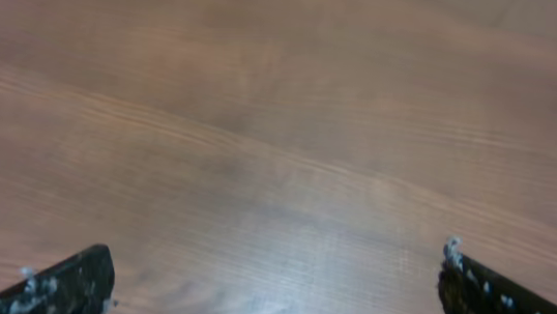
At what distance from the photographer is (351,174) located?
0.383 meters

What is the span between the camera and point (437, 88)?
1.569 ft

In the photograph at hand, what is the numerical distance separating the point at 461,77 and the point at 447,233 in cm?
26.0

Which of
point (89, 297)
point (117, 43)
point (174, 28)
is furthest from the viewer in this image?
point (174, 28)

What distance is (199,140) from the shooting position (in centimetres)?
36.9

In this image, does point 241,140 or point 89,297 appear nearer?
point 89,297

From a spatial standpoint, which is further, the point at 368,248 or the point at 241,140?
the point at 241,140

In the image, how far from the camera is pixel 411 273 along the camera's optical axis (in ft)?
1.115

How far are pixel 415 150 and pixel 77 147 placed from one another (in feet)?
1.254

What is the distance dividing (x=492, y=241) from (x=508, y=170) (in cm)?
11.2

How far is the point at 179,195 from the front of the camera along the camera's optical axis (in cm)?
33.6

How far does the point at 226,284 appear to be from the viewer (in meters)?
0.304

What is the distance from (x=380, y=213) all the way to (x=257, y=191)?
136mm

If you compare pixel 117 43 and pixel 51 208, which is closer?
pixel 51 208

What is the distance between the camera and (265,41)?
462 millimetres

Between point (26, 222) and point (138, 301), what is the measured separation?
12.4 centimetres

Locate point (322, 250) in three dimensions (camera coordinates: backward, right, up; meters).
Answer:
(-0.335, 0.044, -0.092)

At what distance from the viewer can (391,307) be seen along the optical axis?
12.60 inches

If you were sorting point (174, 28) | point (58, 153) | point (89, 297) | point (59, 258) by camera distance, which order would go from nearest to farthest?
point (89, 297) < point (59, 258) < point (58, 153) < point (174, 28)

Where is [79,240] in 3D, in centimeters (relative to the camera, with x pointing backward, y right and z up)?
(-30.0, -17.6, -7.4)

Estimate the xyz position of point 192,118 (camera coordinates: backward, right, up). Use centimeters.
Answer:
(-38.1, -9.8, 4.4)

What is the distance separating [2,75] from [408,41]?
53.6 centimetres

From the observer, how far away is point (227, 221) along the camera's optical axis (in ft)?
1.089
